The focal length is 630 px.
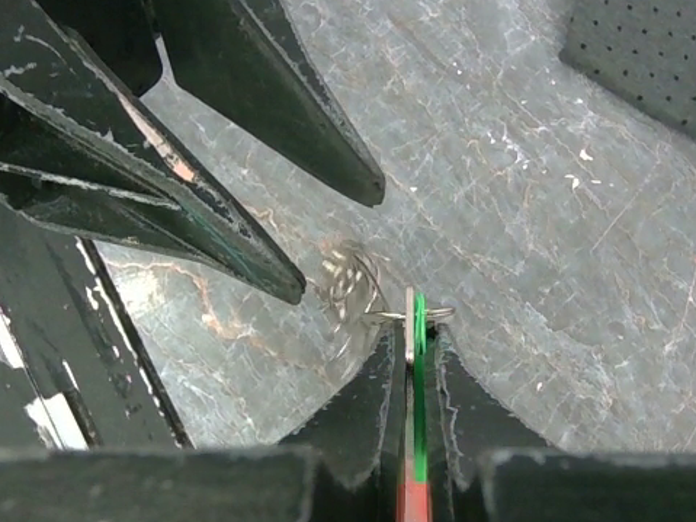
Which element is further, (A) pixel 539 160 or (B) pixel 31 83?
(A) pixel 539 160

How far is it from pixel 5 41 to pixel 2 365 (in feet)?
1.127

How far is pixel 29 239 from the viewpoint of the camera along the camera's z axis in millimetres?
431

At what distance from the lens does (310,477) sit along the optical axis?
3.4 centimetres

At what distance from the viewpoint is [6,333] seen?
0.417 meters

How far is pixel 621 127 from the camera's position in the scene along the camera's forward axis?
19.02 inches

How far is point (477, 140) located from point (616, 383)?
0.209 meters

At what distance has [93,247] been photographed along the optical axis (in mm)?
437

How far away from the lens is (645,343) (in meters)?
0.448

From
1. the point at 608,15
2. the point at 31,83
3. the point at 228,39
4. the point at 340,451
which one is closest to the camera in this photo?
the point at 340,451

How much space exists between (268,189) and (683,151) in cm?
33.3

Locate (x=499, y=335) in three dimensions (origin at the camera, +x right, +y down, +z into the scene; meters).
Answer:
(0.109, 0.053, 0.442)

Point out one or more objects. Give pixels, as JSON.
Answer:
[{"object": "edge-on green key", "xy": [417, 394]}]

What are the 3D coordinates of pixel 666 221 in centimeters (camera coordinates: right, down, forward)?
(25.2, -3.1, 47.0)

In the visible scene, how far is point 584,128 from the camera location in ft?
1.576

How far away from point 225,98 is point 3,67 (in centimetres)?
6.8

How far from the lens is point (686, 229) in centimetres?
47.0
